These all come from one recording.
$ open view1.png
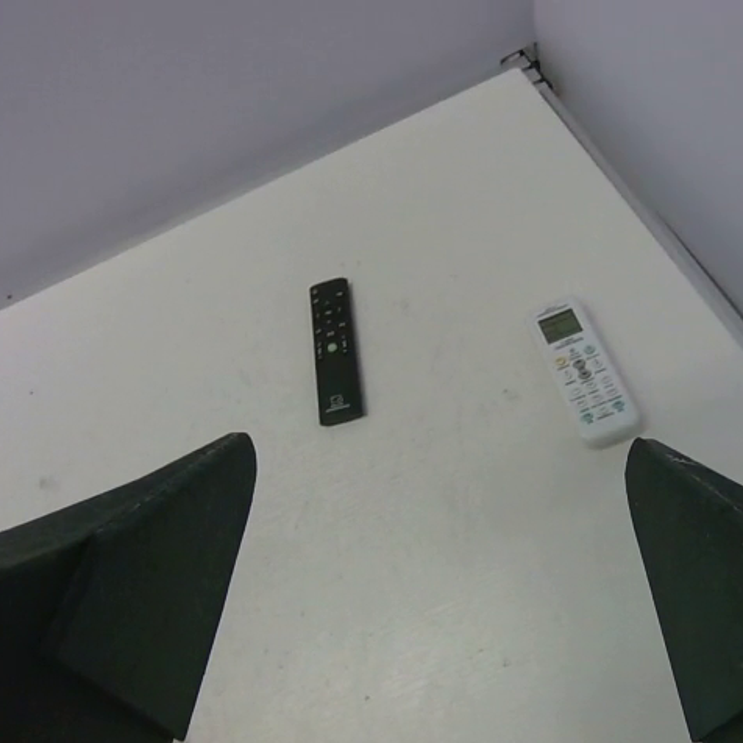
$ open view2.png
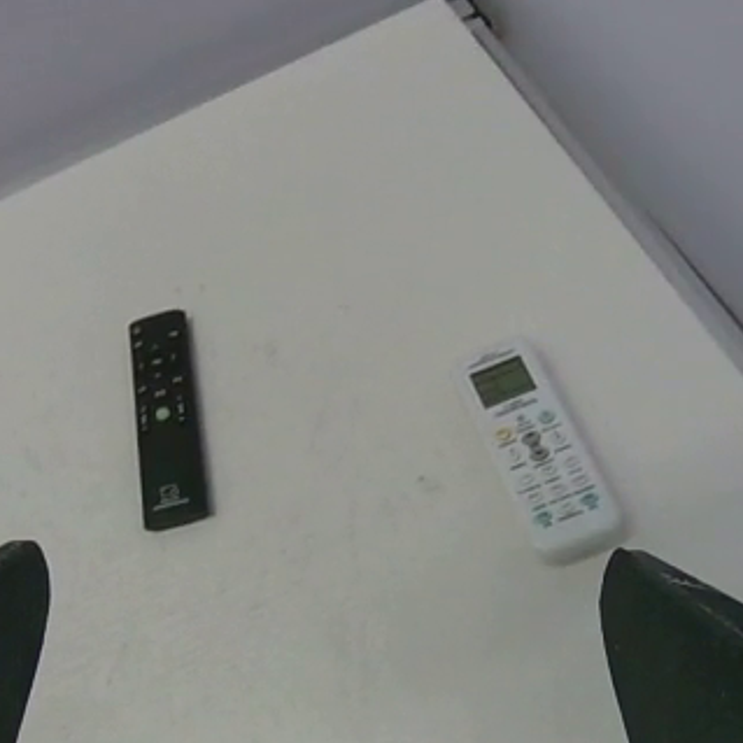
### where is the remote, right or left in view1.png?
right

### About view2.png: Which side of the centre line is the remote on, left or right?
right

